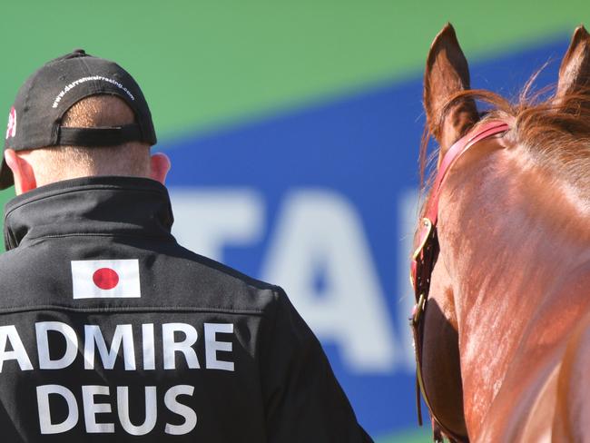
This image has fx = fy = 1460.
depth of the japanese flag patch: 1.69 m
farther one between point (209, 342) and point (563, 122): Point (563, 122)
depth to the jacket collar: 1.70 m
